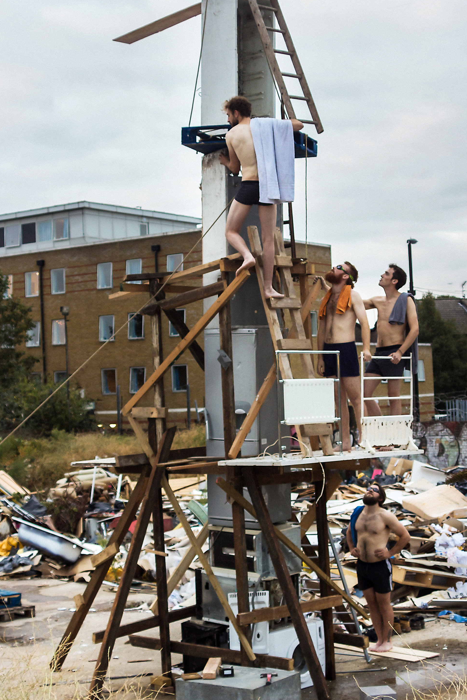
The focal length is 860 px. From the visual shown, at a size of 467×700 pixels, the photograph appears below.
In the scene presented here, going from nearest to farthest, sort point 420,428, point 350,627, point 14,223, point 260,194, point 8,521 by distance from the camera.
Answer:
point 260,194 < point 350,627 < point 8,521 < point 420,428 < point 14,223

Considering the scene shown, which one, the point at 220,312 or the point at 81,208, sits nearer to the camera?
the point at 220,312

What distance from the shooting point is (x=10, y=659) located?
9.77m

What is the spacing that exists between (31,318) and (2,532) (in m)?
22.7

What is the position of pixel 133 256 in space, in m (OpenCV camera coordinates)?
(-4.68, -4.38, 40.26)

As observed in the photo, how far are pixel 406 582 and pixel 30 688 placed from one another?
731 centimetres

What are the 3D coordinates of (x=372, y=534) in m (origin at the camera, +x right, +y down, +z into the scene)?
(1.71, 2.26, 10.53)

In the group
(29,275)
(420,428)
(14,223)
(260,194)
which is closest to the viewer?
(260,194)

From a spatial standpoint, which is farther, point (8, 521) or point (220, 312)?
point (8, 521)

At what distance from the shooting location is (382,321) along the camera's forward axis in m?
10.1

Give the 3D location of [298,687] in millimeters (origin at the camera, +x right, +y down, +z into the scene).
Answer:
(617, 3210, 8237)

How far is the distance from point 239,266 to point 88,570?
10.1 meters

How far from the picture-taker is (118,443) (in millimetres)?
27010

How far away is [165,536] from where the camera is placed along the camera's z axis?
18.2 metres

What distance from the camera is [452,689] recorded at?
360 inches

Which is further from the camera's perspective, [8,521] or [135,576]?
[8,521]

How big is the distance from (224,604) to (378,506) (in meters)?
2.64

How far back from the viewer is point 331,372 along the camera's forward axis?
384 inches

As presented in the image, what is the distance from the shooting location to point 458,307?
2810 inches

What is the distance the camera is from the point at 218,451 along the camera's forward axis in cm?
1028

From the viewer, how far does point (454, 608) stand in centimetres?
1307

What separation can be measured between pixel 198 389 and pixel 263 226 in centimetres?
2991

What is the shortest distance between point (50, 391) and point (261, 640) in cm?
2425
